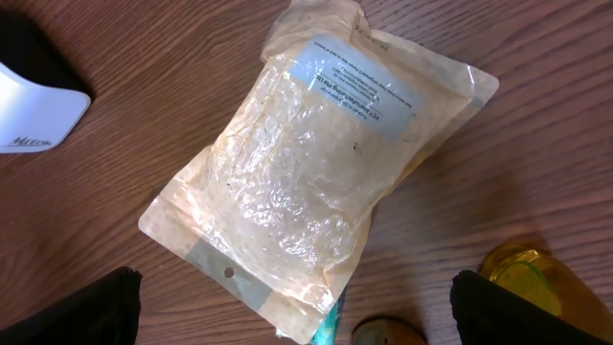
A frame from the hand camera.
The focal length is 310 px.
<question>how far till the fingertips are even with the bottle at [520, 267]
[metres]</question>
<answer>0.082 m</answer>
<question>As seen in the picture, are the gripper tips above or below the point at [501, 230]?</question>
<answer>below</answer>
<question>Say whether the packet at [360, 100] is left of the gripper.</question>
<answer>no</answer>
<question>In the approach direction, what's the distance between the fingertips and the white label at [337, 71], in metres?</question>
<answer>0.119 m</answer>
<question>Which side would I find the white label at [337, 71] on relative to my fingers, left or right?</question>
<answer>right</answer>
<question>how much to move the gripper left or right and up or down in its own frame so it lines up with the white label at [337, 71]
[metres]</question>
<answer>0.019 m right / 0.049 m up</answer>
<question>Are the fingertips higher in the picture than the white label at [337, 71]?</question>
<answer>no</answer>
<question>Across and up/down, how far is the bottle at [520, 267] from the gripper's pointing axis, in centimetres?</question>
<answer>13.8 cm right / 6.6 cm down</answer>
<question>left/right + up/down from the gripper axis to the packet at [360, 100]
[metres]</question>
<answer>0.034 m right / 0.033 m up</answer>
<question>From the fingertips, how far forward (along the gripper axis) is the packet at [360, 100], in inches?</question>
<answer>4.6 in</answer>
